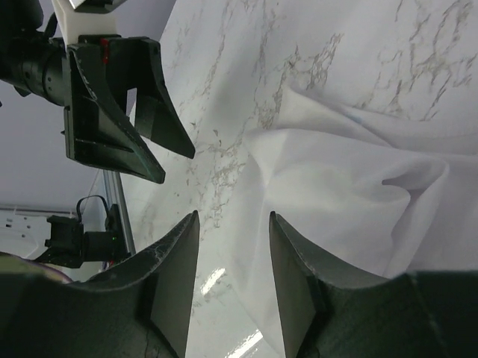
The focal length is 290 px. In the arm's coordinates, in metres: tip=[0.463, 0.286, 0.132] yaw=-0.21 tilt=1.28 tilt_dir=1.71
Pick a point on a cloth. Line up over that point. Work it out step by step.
Cloth: at (379, 188)
Spot straight below the gripper: (315, 227)
Error right in the picture ~ 0.043 m
Error up in the picture ~ 0.020 m
Picture right, in the arm's axes = (cos(yaw), sin(yaw)) = (cos(-0.21), sin(-0.21)) = (0.978, -0.208)
Picture up, in the arm's axes = (-sin(yaw), cos(yaw)) = (0.208, 0.978)
Move = error right * picture right + error up * picture up = 0.043 * (0.978, -0.208) + 0.020 * (0.208, 0.978) = (0.046, 0.011) m
Target = tip + move = (0.463, 0.286) + (0.046, 0.011) = (0.509, 0.297) m
Length of the move = sqrt(0.046**2 + 0.011**2) = 0.047 m
Already lined up (within 0.02 m)? 0.047 >= 0.02, so no
